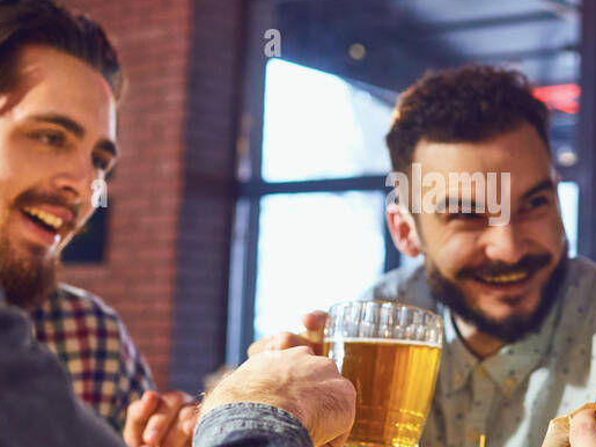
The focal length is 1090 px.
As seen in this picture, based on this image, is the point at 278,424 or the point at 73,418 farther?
the point at 278,424

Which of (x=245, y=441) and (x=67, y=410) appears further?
(x=245, y=441)

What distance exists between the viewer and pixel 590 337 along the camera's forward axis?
7.23ft

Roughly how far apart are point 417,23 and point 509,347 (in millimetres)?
4614

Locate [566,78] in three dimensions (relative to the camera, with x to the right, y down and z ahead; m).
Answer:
(1.52, -0.83, 6.06)

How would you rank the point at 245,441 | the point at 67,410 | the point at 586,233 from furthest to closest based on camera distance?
the point at 586,233, the point at 245,441, the point at 67,410

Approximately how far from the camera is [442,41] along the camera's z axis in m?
6.95

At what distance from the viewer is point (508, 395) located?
2.27 metres

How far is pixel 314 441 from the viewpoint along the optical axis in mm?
988

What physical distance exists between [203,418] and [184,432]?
2.25ft

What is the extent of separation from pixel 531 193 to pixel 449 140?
0.71ft

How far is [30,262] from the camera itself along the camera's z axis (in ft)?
8.33

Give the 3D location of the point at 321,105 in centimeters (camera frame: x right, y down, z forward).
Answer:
(14, -69, 645)

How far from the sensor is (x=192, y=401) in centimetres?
172

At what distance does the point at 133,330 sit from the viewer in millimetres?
6185

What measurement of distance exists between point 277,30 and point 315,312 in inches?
201

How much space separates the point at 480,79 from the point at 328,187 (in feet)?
12.1

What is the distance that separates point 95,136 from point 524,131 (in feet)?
3.12

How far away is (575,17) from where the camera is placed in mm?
5465

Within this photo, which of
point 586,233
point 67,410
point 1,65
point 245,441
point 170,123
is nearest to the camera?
point 67,410

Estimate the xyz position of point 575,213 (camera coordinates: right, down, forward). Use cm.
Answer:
(135, -5, 518)

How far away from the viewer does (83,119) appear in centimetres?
249

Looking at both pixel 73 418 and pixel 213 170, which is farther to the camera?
pixel 213 170
